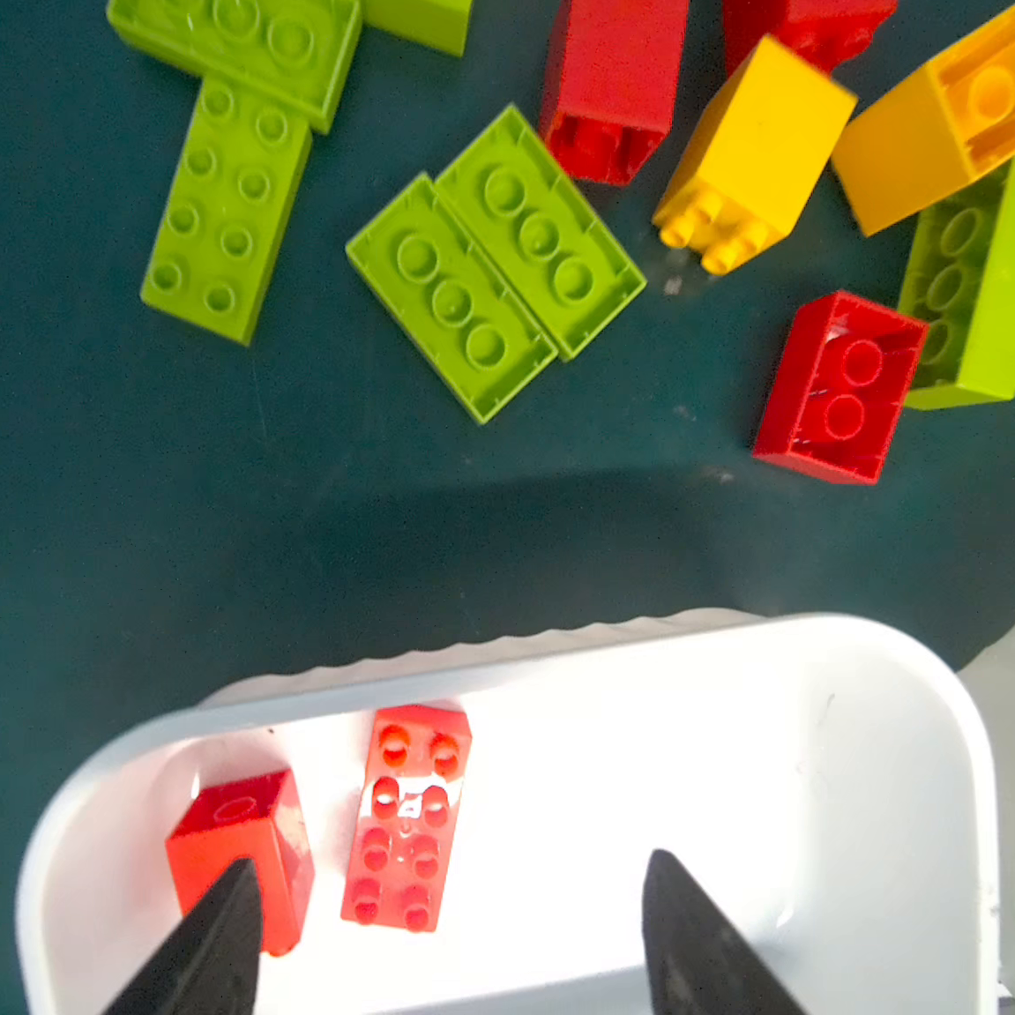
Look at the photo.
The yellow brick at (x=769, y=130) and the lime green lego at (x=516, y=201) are 3 in apart.
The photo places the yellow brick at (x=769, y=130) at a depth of 6 in.
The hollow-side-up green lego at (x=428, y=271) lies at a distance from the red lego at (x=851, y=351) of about 5 in.
